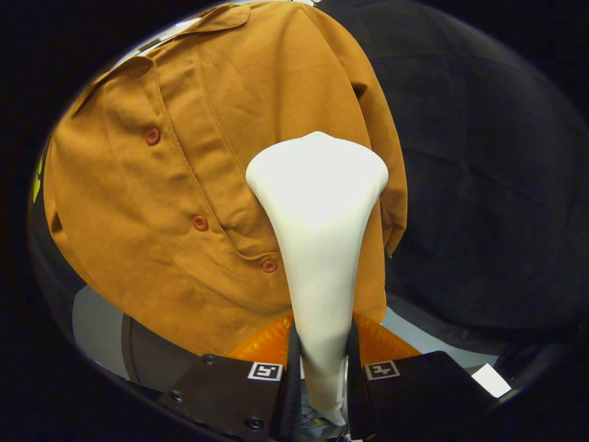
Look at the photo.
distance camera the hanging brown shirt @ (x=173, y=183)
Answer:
150 millimetres
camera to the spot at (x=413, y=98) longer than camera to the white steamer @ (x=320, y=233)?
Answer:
Yes
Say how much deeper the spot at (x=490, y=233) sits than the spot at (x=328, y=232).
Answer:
254 millimetres
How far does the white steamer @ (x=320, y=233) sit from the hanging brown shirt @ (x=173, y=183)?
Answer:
138 millimetres
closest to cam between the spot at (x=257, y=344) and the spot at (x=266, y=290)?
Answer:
The spot at (x=257, y=344)
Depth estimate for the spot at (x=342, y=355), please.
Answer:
95 millimetres
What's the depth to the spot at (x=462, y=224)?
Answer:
445 millimetres
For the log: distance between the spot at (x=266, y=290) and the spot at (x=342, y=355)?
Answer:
123 millimetres
